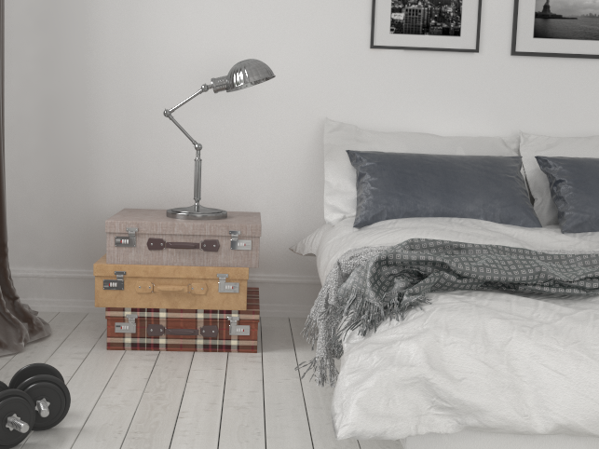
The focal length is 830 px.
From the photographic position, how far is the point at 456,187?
3.56m

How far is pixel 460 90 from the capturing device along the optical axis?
415cm

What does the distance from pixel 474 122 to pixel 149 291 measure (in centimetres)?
185

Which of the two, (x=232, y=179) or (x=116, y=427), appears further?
(x=232, y=179)

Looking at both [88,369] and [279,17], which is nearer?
[88,369]

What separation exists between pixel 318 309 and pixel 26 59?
209 cm

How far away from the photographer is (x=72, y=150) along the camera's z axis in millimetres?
4078

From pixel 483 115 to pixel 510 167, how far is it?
54cm

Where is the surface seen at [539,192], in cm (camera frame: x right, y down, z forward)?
(113, -15, 389)

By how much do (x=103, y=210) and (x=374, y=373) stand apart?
2.55 metres

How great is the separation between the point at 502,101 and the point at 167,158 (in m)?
1.71

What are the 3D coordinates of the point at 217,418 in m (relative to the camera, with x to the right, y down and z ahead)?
(-0.27, 0.64, 2.72)

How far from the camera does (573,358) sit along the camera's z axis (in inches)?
76.1

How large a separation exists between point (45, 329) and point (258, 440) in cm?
150

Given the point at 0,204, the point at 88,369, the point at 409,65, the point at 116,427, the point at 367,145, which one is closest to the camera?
the point at 116,427

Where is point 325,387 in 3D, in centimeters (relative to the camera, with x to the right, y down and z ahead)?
(10, 61, 310)

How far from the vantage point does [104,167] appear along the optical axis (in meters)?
4.10

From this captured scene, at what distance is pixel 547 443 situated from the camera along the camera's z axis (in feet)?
6.51

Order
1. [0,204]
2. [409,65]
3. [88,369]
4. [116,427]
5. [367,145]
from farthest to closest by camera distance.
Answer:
[409,65], [367,145], [0,204], [88,369], [116,427]

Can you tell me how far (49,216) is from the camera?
411 cm

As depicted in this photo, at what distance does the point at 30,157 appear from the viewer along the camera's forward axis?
160 inches

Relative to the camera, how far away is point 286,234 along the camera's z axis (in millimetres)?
4187

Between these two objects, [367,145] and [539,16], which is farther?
[539,16]
